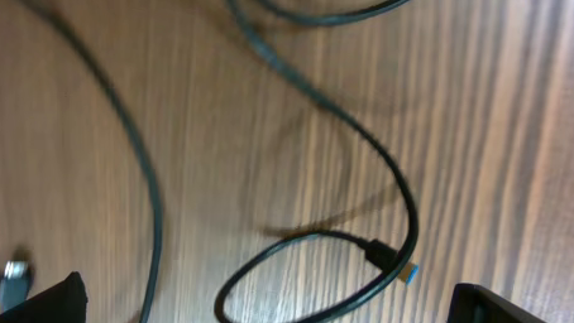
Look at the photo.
The distance from the camera to the spot at (79, 265) comes out to 30 cm.
The spot at (52, 25) is at a depth of 26 cm.
Seen from the camera, the spot at (371, 102) lies at a depth of 26 cm.
From the camera's viewpoint, the farther of the spot at (34, 232) and the spot at (406, 85) is the spot at (34, 232).
